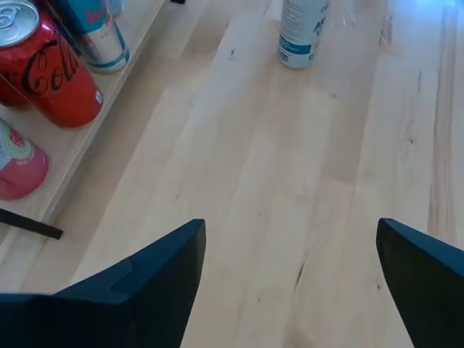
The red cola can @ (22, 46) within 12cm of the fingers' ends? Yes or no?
no
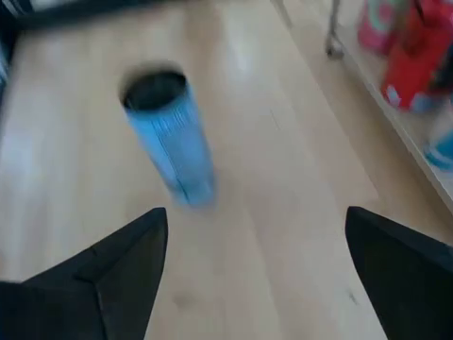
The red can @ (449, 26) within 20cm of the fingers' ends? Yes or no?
no
